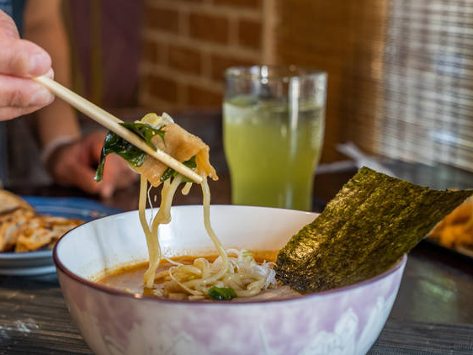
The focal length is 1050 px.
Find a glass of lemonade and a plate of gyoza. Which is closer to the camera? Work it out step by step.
Glass of lemonade: pixel (273, 133), depth ~ 91.4 cm
Plate of gyoza: pixel (2, 230), depth ~ 79.8 cm
Compare the depths: 79.8 < 91.4
Closer to the camera: plate of gyoza
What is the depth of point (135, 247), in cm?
66.6
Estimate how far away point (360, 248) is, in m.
0.631
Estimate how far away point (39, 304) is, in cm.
71.0
